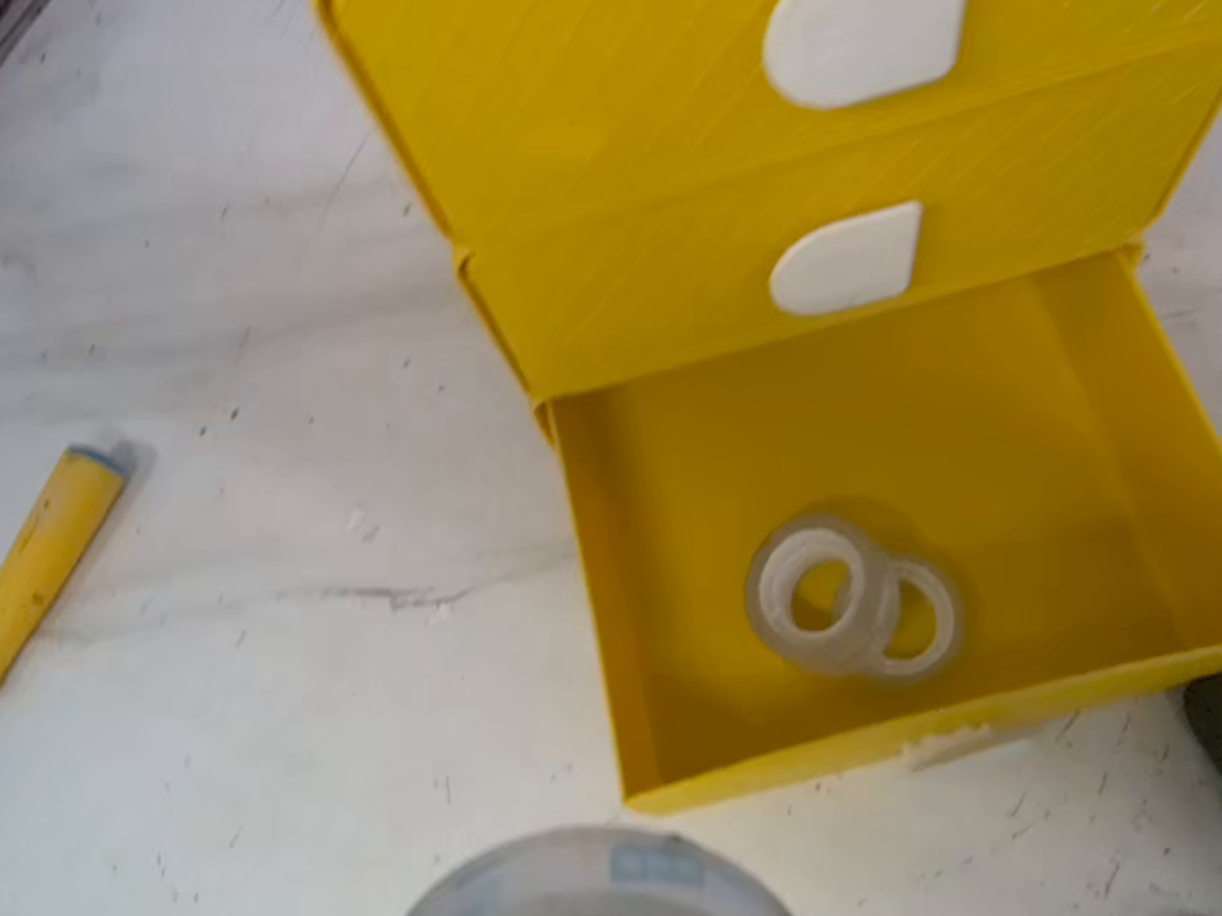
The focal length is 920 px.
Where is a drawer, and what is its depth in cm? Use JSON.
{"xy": [983, 196], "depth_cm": 23.4}
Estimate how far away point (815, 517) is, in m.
0.30
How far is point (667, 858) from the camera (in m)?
0.09
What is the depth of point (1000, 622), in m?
0.30
